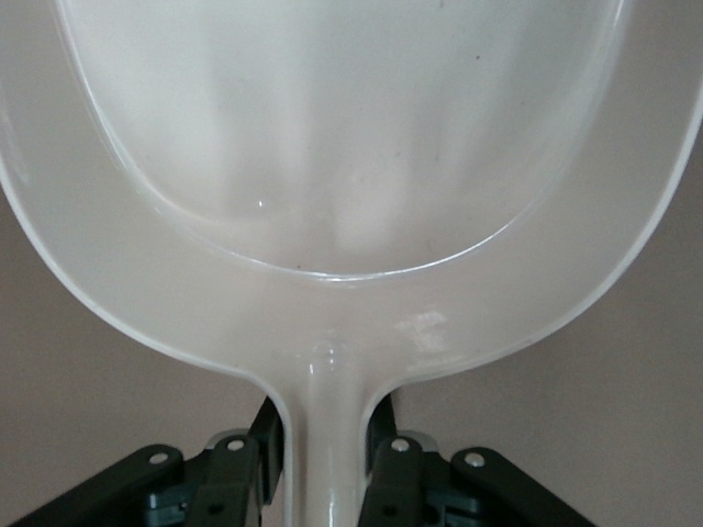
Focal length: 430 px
Depth to the pan seen at (331,165), please. In mm, please. -> 175 millimetres
How far is the spot at (542,448) from where the picture was taken in mm? -> 216 millimetres
Would you say the spot at (481,211) sits under 300 millimetres away from the camera? (Y/N) -> Y
The spot at (640,256) — depth in mm? -> 186 millimetres
Tell me the distance from the viewpoint to the spot at (290,96). In mm, please. -> 167 millimetres
What's the range from the camera to the spot at (10,389) in mm? -> 222 millimetres
how far away is the spot at (26,481) from the camera in this shot
In mm, please. -> 239 millimetres
